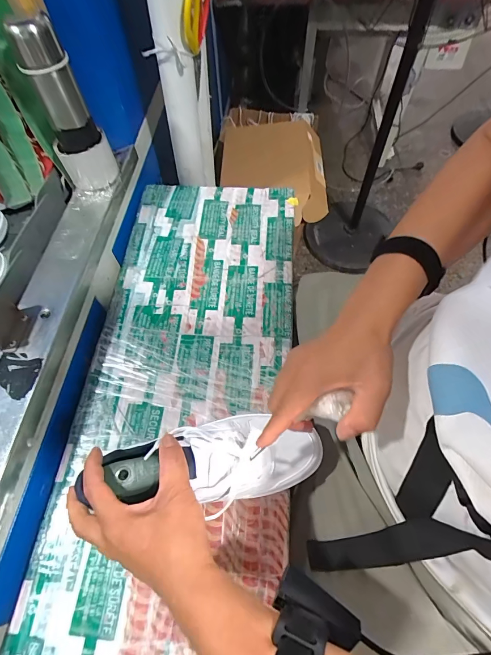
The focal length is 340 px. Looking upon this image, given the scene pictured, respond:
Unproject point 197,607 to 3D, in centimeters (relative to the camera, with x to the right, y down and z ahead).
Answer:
(-3.6, 21.0, 25.3)

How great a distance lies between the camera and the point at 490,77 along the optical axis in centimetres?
167.2

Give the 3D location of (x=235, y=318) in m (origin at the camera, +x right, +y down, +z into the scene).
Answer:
(-0.017, -0.015, 0.571)

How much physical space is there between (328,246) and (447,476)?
1.32 m

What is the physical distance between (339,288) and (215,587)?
433 mm

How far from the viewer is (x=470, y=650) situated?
336 mm

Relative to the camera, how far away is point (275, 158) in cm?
102.3

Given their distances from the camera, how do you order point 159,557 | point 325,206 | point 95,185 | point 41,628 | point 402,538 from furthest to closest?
point 325,206, point 95,185, point 41,628, point 402,538, point 159,557

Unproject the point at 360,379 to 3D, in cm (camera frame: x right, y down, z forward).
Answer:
(10.3, 4.7, 30.6)

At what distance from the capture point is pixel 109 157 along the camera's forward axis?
0.59 metres

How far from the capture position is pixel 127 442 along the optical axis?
48.3 centimetres

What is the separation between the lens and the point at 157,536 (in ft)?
0.94

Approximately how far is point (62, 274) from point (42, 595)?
16.60 inches

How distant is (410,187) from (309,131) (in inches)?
33.73

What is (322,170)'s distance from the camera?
3.319 feet

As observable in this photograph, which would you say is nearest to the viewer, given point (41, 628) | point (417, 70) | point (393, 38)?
point (41, 628)

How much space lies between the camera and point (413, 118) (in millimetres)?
1662

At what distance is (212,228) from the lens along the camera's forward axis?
67.0 centimetres

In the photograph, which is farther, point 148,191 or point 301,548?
point 148,191

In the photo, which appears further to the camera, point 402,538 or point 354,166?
point 354,166

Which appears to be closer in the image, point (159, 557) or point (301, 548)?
point (159, 557)

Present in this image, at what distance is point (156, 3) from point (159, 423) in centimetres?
84.7

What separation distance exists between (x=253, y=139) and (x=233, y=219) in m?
0.51
